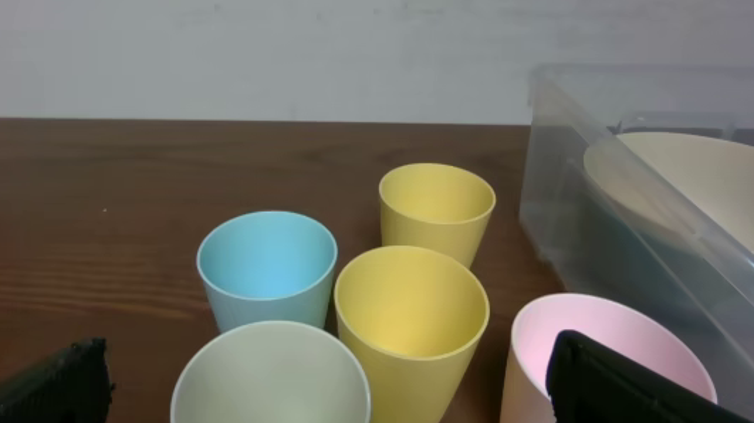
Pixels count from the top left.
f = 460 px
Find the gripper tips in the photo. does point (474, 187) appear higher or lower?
higher
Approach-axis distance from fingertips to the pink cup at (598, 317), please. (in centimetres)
10.5
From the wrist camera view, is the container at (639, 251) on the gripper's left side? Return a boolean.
false
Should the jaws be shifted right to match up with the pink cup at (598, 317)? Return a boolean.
true
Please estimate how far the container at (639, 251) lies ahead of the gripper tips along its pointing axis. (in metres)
0.134
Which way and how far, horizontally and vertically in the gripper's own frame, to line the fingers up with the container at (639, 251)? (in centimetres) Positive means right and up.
(17.0, -6.1)
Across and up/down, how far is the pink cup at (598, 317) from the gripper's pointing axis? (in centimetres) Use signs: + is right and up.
(13.7, -8.0)
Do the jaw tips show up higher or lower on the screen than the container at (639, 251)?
lower
